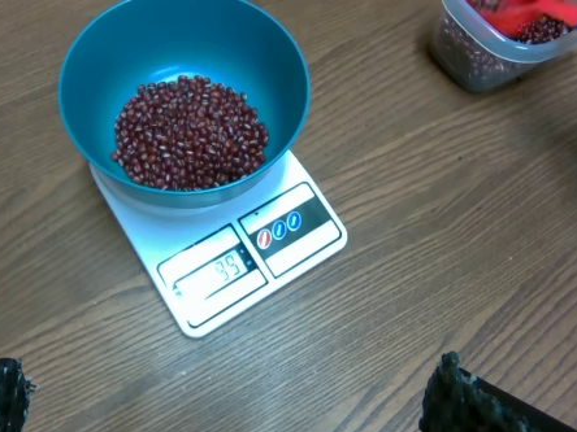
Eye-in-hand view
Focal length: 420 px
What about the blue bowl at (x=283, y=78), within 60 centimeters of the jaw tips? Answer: yes
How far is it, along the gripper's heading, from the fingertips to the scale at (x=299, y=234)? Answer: roughly 23.3 centimeters
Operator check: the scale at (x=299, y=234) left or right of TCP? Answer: right
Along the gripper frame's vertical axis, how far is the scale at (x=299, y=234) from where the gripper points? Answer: down: 7.6 centimeters
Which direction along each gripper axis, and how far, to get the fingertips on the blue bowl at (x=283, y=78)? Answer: right: 3.8 centimeters, up: 3.8 centimeters and forward: 26.7 centimeters
